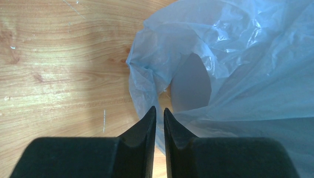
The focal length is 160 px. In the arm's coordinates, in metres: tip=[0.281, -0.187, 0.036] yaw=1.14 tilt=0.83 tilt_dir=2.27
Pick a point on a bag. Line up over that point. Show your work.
Bag: pixel (237, 44)
Going straight down, the gripper lands at: (152, 106)
Offset right in the picture: about 0.111 m
Offset up in the picture: about 0.070 m
Picture right, in the arm's axes = (cos(yaw), sin(yaw)) = (cos(1.14), sin(1.14)) = (0.418, 0.909)
Picture up, in the arm's axes = (-sin(yaw), cos(yaw)) = (-0.909, 0.418)
Move = offset right * picture right + offset up * picture up = 0.111 * (0.418, 0.909) + 0.070 * (-0.909, 0.418) = (-0.017, 0.130) m
Goal = tip + move = (0.281, -0.187) + (-0.017, 0.130) = (0.264, -0.057) m
Length of the move = sqrt((-0.017)^2 + 0.130^2) = 0.131 m
Lined up before the move (within 0.02 m)? 0.131 >= 0.02, so no
